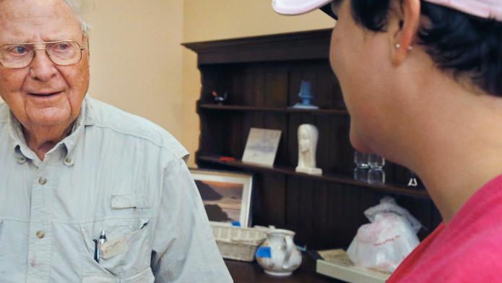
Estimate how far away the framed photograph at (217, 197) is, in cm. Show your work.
Edge pixels: (192, 177), (252, 177)
Actual size ≈ 26.3 cm
Size in pixels = 252 - 192 = 60 px
Focal length ≈ 650 px
Distance = focal length * actual size / size in pixels = 650 * 26.3 / 60 = 284.9 cm
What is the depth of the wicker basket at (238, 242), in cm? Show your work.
Edge pixels: (212, 231), (266, 237)
Actual size ≈ 21.8 cm
Size in pixels = sqrt((266 - 212)^2 + (237 - 231)^2) = 54 px
Distance = focal length * actual size / size in pixels = 650 * 21.8 / 54 = 262.4 cm
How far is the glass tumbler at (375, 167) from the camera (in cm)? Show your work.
Edge pixels: (377, 155), (376, 183)
Actual size ≈ 10.1 cm
Size in pixels = sqrt((377 - 376)^2 + (183 - 155)^2) = 28 px
Distance = focal length * actual size / size in pixels = 650 * 10.1 / 28 = 234.5 cm
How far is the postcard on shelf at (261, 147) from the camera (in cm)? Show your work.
Edge pixels: (266, 128), (256, 165)
Actual size ≈ 16.4 cm
Size in pixels = sqrt((266 - 256)^2 + (165 - 128)^2) = 38 px
Distance = focal length * actual size / size in pixels = 650 * 16.4 / 38 = 280.5 cm
